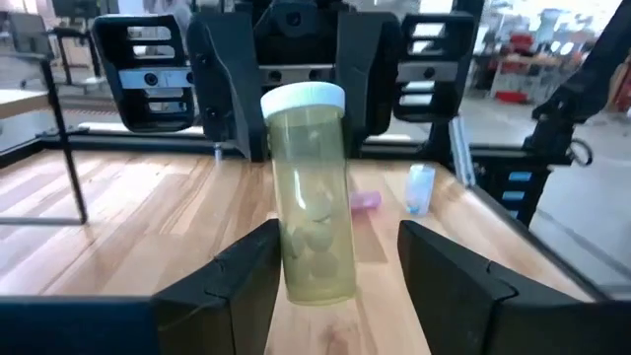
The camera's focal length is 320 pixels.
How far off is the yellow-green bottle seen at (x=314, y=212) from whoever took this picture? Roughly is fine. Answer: The camera is 9 cm from the yellow-green bottle seen at (x=314, y=212).
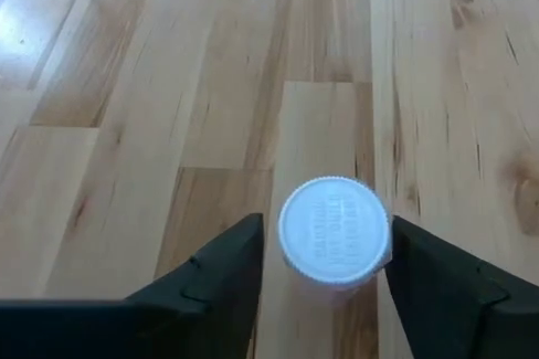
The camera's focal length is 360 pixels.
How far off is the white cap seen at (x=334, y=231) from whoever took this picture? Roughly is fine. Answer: The camera is 8 cm from the white cap seen at (x=334, y=231).
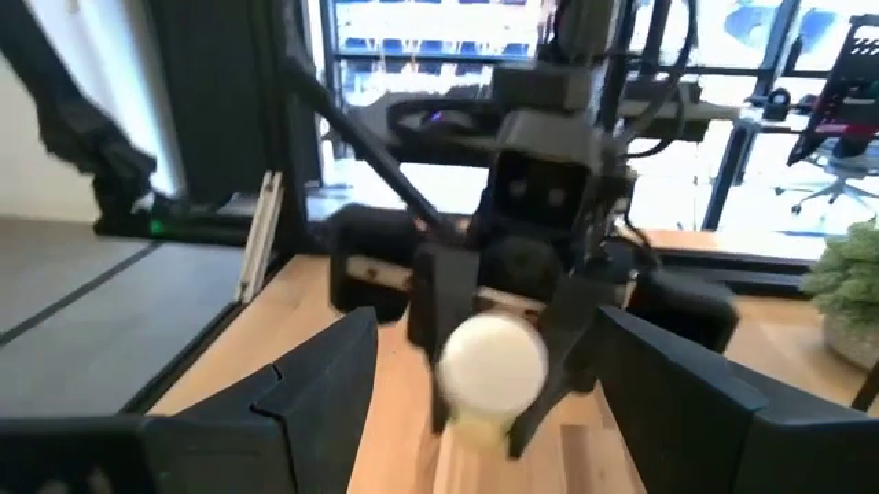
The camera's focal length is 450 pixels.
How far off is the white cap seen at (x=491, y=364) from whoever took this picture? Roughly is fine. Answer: The camera is 11 cm from the white cap seen at (x=491, y=364).
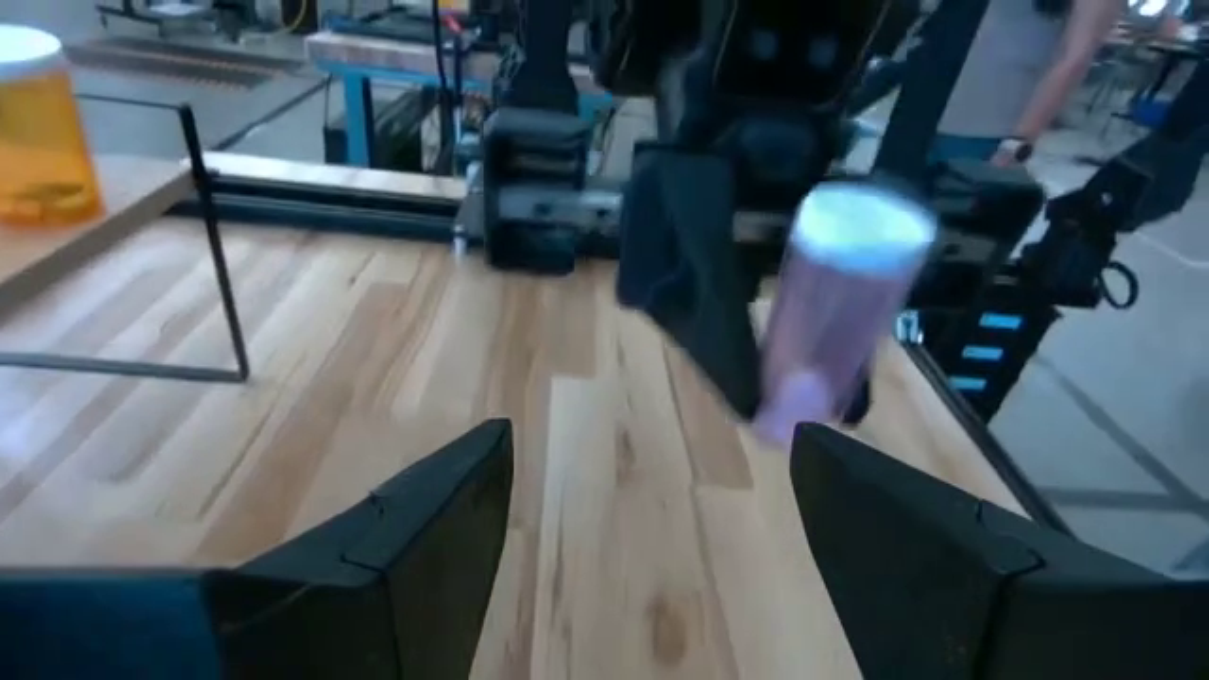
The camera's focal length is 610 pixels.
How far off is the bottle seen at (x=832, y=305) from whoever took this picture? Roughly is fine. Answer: The camera is 13 cm from the bottle seen at (x=832, y=305).
